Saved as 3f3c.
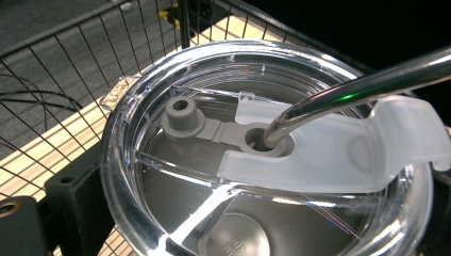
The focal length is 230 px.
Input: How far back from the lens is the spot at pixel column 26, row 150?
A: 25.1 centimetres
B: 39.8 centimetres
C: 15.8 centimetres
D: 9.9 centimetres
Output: A
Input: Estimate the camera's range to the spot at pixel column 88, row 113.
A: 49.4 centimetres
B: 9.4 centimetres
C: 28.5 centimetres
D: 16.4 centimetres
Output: C
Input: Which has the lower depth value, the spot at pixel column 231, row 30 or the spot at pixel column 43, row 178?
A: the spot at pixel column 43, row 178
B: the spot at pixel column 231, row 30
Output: A
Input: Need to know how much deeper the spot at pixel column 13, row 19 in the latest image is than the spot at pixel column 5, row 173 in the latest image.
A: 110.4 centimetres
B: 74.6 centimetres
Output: A
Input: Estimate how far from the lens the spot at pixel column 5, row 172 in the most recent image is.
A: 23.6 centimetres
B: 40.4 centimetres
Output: A
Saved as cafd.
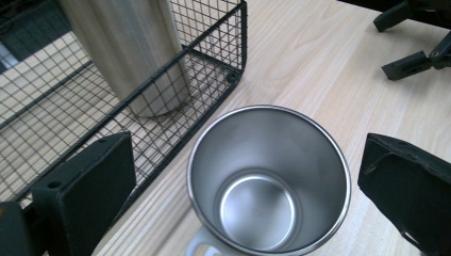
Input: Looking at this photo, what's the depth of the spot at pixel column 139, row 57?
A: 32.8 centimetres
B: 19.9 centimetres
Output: B
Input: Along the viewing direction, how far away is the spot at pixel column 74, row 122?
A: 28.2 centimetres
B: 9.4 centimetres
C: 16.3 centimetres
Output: A
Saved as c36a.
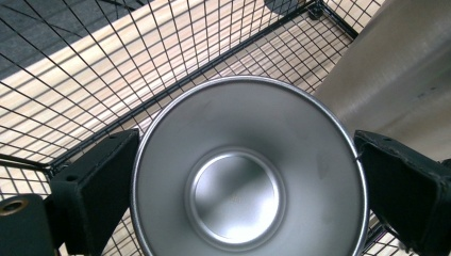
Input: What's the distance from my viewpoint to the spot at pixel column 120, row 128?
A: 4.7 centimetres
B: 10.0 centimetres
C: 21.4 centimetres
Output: C
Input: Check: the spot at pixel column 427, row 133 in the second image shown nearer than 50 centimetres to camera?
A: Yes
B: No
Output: A
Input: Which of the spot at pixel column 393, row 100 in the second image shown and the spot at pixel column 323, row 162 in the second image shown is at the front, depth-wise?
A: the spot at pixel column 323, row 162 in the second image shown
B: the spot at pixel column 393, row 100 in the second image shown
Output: A
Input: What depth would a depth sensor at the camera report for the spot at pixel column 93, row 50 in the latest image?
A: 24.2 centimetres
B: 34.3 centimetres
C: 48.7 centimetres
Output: A
